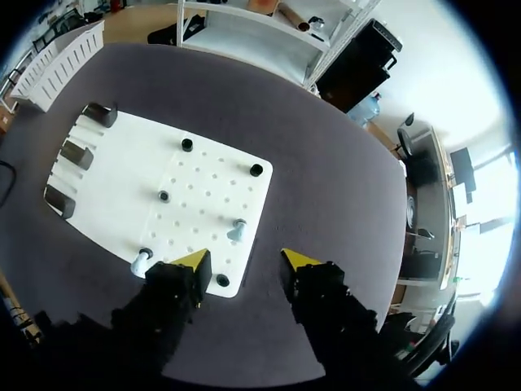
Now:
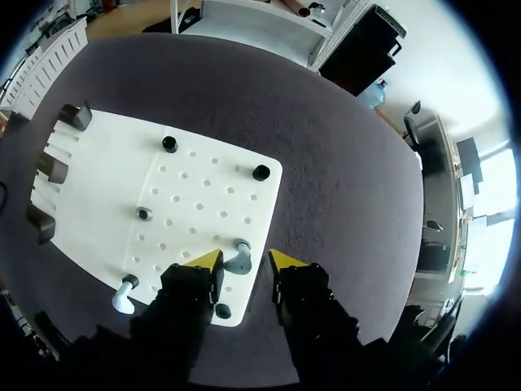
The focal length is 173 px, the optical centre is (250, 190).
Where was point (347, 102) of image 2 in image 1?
[336, 117]
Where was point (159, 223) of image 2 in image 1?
[175, 205]
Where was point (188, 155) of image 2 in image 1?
[200, 154]
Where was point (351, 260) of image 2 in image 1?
[331, 248]
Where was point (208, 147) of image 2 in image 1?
[217, 149]
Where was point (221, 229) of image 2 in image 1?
[224, 211]
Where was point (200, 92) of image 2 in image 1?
[210, 105]
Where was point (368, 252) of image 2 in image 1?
[348, 243]
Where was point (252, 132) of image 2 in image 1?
[250, 139]
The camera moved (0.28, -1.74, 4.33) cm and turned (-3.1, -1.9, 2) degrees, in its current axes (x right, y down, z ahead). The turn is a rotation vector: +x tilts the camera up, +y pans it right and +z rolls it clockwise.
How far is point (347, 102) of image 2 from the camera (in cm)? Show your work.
In image 1: (336, 117)
Lens distortion: too large to triangulate
Depth by eye ≈ 21.7 cm
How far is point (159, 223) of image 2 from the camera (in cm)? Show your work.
In image 1: (175, 205)
Lens distortion: too large to triangulate
Depth by eye ≈ 12.2 cm
